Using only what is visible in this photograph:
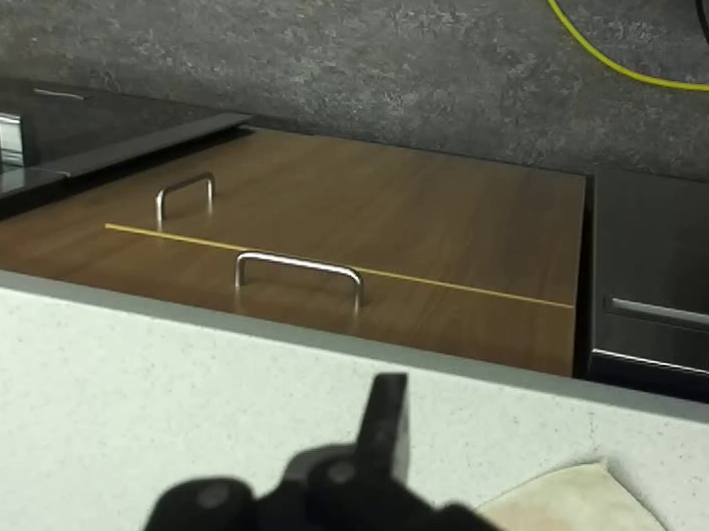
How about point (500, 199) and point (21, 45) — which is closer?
point (500, 199)

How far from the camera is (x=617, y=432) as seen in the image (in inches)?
17.34

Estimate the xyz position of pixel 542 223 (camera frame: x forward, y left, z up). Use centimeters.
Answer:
(87.2, -22.7, 5.1)

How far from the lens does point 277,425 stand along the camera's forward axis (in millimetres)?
519

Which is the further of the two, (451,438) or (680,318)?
(680,318)

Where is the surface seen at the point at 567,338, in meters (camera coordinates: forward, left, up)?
(0.563, -0.168, -0.057)

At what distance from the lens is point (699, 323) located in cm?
56.3

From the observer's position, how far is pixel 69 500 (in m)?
0.60

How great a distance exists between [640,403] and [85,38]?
4.320 feet

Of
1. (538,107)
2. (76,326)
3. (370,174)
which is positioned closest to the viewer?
(76,326)

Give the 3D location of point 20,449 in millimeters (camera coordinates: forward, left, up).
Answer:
(597, 251, -141)

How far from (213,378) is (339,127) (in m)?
0.91

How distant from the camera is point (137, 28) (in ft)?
4.67

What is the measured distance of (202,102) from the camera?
1.44 m

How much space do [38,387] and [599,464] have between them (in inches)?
15.85

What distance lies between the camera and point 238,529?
4.09 inches

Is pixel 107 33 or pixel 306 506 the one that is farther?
pixel 107 33

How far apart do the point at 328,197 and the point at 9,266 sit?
1.226ft

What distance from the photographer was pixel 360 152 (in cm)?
116.2

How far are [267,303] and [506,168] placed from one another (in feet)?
2.16

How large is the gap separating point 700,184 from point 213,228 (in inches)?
29.22

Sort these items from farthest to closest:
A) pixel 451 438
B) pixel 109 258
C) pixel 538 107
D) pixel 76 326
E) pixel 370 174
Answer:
pixel 538 107 → pixel 370 174 → pixel 109 258 → pixel 76 326 → pixel 451 438

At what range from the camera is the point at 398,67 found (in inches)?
51.17
